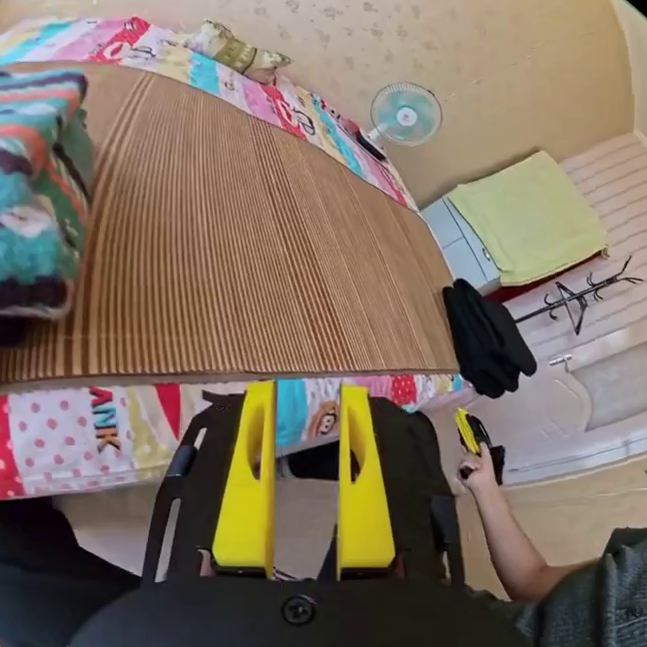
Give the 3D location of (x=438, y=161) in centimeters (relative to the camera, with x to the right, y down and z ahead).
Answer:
(104.3, -154.4, 234.0)

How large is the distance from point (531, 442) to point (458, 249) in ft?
7.182

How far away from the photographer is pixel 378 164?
1.717 metres

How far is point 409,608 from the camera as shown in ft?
0.114

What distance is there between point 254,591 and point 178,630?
18 mm

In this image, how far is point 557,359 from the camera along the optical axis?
7.734 ft

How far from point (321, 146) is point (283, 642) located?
4.677 feet

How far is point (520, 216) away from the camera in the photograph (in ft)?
7.623

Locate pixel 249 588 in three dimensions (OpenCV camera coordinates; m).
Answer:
(-0.015, 0.051, 0.038)

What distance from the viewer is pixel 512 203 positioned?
7.771 ft

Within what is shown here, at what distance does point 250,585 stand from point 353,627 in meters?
0.023

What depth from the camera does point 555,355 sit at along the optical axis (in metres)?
2.384

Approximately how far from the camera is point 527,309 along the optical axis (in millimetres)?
2594

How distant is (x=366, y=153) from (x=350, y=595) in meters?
2.051

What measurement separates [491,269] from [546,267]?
0.546 metres

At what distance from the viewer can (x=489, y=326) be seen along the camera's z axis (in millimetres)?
1039

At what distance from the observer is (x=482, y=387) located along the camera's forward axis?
1019 mm

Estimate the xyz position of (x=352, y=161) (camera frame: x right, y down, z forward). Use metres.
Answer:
(0.155, -0.857, 1.388)
